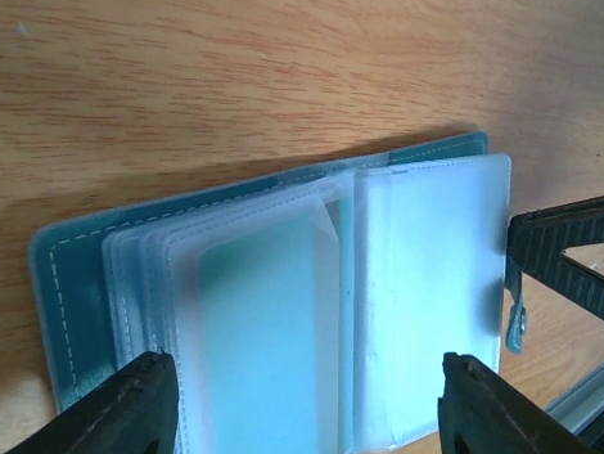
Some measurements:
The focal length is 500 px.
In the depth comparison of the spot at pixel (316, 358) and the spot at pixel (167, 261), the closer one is the spot at pixel (167, 261).
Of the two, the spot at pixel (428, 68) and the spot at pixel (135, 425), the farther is the spot at pixel (428, 68).
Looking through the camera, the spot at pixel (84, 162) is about 97mm away.
